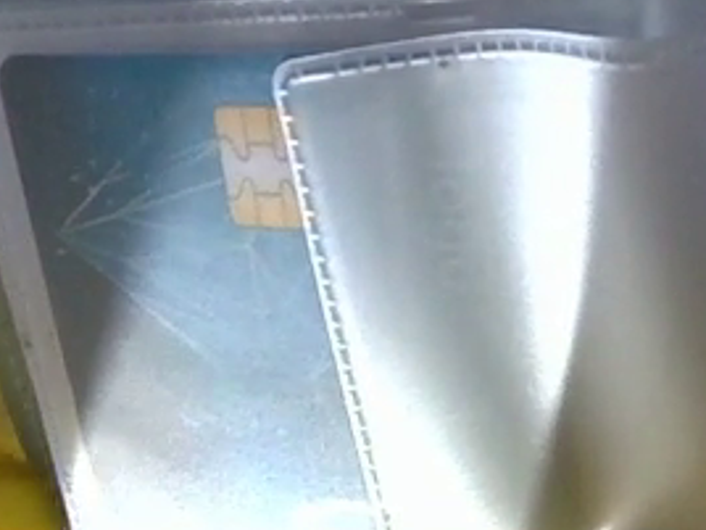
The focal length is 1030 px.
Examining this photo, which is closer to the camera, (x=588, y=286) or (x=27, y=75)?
(x=588, y=286)

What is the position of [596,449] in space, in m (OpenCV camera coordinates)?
(0.020, 0.016, 0.085)

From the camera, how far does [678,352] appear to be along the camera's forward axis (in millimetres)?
76

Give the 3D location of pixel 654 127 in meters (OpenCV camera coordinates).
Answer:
(0.021, -0.010, 0.071)

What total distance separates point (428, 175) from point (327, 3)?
0.053 feet

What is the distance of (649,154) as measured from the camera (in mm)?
72

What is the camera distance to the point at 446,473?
9.6cm

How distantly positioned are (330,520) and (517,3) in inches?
2.23

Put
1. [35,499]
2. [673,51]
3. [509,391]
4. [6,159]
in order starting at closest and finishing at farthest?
[673,51] < [509,391] < [6,159] < [35,499]

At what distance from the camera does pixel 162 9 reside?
0.094m

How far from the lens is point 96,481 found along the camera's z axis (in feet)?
0.417

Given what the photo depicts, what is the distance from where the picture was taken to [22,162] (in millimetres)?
113

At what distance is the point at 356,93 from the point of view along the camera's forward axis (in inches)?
3.33

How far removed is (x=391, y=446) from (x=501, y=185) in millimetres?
30

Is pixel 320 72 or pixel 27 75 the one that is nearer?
pixel 320 72

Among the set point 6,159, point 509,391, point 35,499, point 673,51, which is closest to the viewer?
point 673,51

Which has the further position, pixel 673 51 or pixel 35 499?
pixel 35 499

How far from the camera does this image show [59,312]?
0.118 meters

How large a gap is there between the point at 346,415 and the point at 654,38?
0.048 metres

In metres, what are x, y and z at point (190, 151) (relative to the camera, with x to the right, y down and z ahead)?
(-0.015, -0.011, 0.098)

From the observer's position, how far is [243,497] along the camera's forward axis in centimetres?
11.2
